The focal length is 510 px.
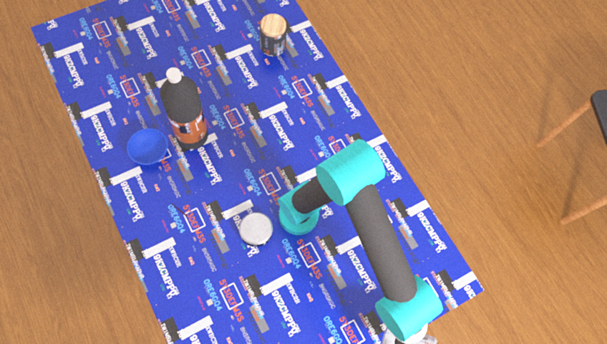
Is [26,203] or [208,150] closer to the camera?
[208,150]

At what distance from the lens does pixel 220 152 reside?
1395mm

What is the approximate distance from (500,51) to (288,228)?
6.072ft

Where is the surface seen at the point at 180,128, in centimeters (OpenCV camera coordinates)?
(-30.9, -10.8, 127.5)

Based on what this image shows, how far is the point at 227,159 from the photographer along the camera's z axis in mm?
1389

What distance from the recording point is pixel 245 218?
1295 mm

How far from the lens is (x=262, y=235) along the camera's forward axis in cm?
128.2

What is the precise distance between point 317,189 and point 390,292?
229 mm

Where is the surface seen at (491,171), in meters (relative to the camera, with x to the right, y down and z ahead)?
(0.870, -0.002, 2.359)

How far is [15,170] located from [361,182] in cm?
192.8

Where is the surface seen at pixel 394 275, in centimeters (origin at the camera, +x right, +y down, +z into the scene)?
(15.0, 17.2, 84.5)

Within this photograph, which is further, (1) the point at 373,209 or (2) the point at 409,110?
(2) the point at 409,110

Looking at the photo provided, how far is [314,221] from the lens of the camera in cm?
130.4

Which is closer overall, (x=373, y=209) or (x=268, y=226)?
(x=373, y=209)

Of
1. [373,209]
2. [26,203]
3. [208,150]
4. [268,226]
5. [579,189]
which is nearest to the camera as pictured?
[373,209]

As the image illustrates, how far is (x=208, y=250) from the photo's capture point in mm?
1293

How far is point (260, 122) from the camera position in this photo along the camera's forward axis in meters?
1.436

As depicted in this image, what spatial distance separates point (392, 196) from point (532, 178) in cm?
127.6

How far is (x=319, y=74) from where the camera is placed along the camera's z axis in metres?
1.509

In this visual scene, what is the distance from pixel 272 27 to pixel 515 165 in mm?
1484

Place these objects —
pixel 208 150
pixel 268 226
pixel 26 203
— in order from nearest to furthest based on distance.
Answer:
pixel 268 226
pixel 208 150
pixel 26 203

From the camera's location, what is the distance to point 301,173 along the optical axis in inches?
54.69

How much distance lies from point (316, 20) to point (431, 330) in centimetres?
157.9
